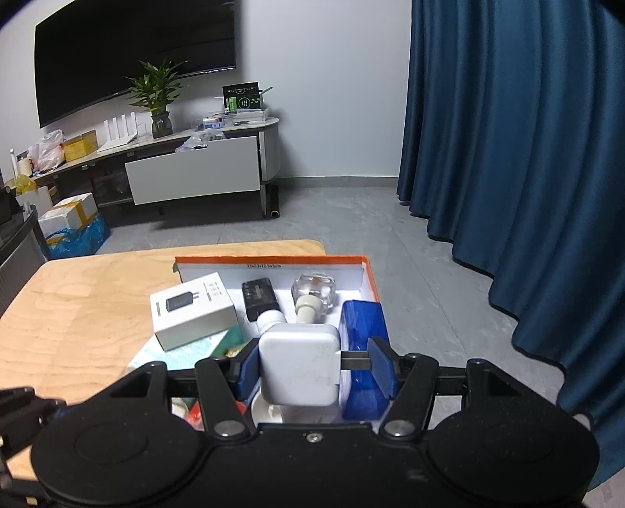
> Compared to 50 millimeters, is the white charger block at column 300, row 357 wider? Answer in JSON.
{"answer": false}
> the depth at the white charger box at column 196, row 309? Report lengths in mm. Answer in JSON.
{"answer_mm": 220}
